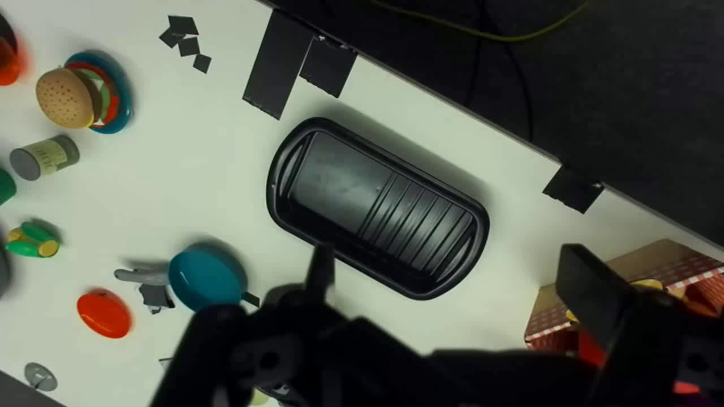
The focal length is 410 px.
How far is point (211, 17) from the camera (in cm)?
44.8
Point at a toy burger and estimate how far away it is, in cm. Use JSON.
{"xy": [74, 95], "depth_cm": 46.0}
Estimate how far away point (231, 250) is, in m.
0.58
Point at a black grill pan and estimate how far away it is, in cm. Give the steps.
Location: (375, 207)
Opposite edges: (273, 156), (473, 266)
Apparent size = sqrt((473 - 273)^2 + (266 - 156)^2) = 228 px
Physical size: about 25.8 cm
Distance from the camera = focal length * physical size / apparent size = 410 * 25.8 / 228 = 46.4 cm
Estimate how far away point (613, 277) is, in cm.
12.8
